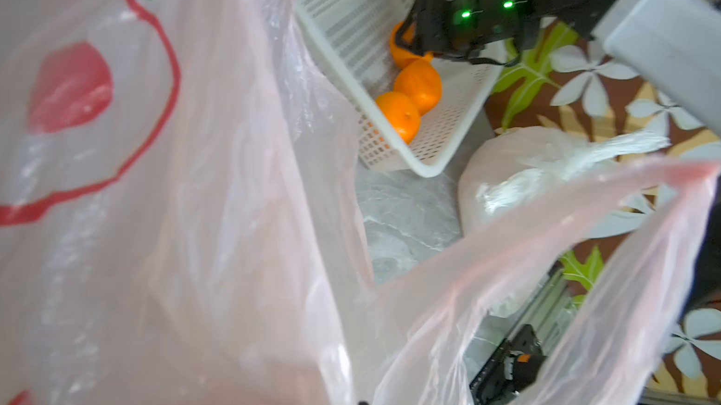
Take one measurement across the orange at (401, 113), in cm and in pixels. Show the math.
Real size ≈ 6.3 cm
Edges: (386, 93), (416, 132)
Apparent size = sqrt((416 - 386)^2 + (132 - 93)^2) = 49 px
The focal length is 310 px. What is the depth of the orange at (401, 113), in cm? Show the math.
Depth = focal length * real size / apparent size = 310 * 6.3 / 49 = 39.9 cm
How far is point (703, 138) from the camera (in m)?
0.485
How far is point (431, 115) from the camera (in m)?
0.501
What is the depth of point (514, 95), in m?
0.663
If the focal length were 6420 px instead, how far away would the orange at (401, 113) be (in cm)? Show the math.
Depth = focal length * real size / apparent size = 6420 * 6.3 / 49 = 825.4 cm
